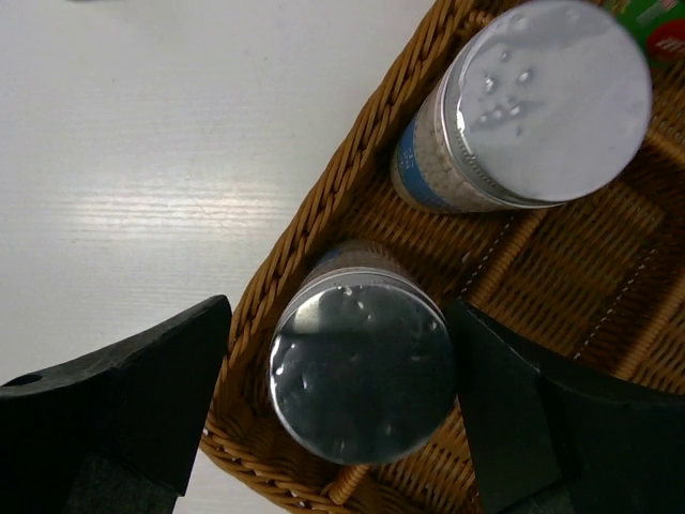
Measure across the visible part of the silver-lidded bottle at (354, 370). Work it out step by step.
Real size: about 5.4 cm
Opposite edges: (291, 436), (427, 295)
Apparent size = sqrt((427 - 291)^2 + (436 - 295)^2) = 196 px
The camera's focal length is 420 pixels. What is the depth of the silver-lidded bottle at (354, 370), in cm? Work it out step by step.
Depth = focal length * real size / apparent size = 420 * 5.4 / 196 = 11.6 cm
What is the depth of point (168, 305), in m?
0.281
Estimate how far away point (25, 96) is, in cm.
27.3
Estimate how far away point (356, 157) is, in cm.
21.7
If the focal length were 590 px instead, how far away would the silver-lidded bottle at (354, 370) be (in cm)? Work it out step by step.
Depth = focal length * real size / apparent size = 590 * 5.4 / 196 = 16.3 cm
